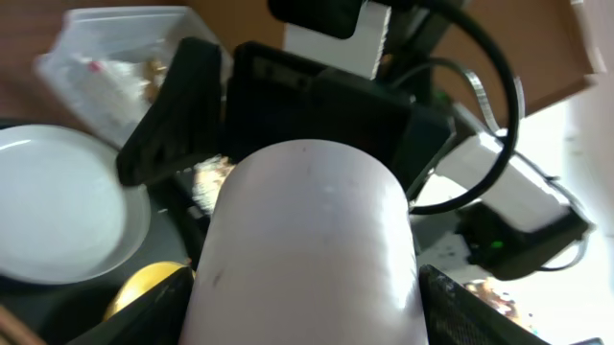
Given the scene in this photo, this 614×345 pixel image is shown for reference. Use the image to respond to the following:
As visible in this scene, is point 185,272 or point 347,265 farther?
point 185,272

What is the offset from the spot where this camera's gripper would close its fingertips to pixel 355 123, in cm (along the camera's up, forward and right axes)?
(5.9, 6.0, 2.5)

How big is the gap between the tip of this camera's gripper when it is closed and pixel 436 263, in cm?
40.6

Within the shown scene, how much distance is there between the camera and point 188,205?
0.480 m

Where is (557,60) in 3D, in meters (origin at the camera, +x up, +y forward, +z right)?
(0.272, 0.746, 0.605)

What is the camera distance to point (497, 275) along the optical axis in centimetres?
38.0

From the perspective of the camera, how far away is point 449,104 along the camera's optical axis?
255 millimetres

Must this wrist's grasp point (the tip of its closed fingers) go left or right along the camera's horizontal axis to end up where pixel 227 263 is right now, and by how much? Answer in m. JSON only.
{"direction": "left", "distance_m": 0.018}

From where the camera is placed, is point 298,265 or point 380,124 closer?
point 298,265

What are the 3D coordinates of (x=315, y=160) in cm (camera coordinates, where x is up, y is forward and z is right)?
(0.4, 9.3, 0.2)

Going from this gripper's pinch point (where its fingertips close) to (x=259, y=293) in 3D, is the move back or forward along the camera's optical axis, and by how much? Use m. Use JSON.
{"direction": "back", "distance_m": 0.030}

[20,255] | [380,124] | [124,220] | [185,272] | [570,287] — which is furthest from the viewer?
[570,287]

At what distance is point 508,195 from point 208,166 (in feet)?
1.593

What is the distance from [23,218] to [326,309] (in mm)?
387

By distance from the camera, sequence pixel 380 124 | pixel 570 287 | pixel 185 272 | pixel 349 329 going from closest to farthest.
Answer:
pixel 349 329
pixel 185 272
pixel 380 124
pixel 570 287

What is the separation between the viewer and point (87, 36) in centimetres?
43.9

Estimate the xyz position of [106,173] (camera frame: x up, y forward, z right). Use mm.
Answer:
(-1, 409, -266)

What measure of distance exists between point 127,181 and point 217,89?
0.066 meters

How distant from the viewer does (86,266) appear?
1.116ft

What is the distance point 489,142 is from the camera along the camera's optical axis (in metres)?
0.275

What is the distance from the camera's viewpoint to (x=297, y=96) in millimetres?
160

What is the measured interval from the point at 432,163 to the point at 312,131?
2.44 inches

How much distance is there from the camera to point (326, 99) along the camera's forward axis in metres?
0.154

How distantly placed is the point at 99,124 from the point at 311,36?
1.317ft

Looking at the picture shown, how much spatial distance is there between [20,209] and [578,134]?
112.98 inches

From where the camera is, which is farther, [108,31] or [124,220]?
[108,31]

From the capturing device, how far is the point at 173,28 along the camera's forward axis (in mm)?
644
